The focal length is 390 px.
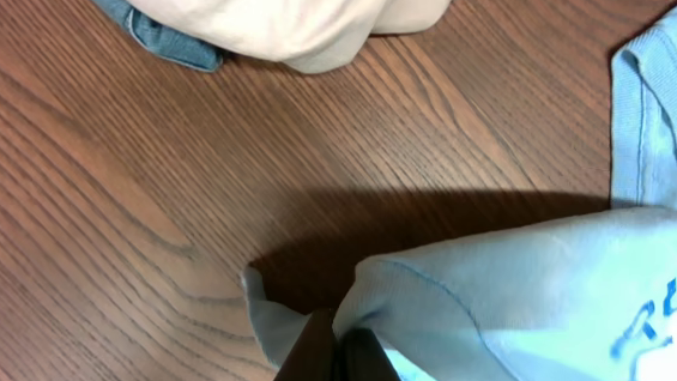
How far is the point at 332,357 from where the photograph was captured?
71 millimetres

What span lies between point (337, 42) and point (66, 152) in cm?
15.3

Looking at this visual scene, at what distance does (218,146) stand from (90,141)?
0.219 ft

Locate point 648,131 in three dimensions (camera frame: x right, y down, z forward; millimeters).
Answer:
(173, -33, 214)

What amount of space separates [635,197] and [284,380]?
234 mm

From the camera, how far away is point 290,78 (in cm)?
20.6

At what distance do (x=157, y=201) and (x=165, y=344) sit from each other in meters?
0.077

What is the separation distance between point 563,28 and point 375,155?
0.409ft

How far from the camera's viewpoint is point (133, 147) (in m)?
0.204

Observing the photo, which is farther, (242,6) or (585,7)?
(585,7)

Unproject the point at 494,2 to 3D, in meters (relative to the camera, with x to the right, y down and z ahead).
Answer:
(0.084, -0.101, 0.209)

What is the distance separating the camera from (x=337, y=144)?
0.208m

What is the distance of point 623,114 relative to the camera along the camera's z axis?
21.3 cm

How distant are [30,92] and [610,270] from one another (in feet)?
0.997

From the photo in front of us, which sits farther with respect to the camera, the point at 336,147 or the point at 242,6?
the point at 336,147

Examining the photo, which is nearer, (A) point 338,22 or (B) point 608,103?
(A) point 338,22

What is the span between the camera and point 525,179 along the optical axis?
8.37 inches

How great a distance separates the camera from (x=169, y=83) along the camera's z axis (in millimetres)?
204

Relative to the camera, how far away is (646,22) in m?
0.212

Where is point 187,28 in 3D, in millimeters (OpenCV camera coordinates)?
(-61, -66, 157)

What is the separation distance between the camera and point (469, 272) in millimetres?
163
